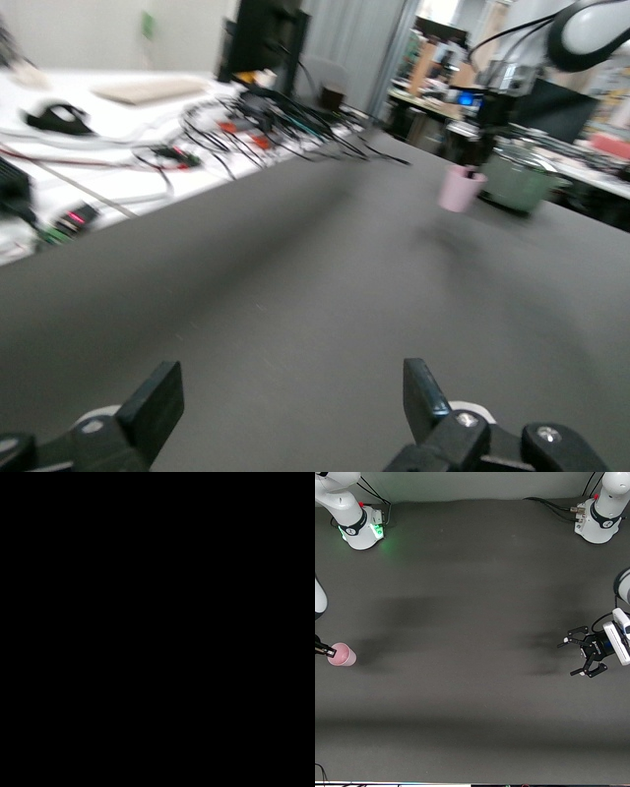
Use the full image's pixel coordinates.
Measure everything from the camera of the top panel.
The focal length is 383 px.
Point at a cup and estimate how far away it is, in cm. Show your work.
Pixel: (458, 187)
Endpoints: (446, 208), (472, 166)
Apparent size = √((472 - 446)² + (208 - 166)²) = 49 px
Actual size ≈ 12.7 cm
Distance from the camera = focal length × actual size / apparent size = 383 × 12.7 / 49 = 99.3 cm
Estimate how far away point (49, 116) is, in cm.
76.3
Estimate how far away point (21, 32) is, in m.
1.830
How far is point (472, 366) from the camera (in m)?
0.493
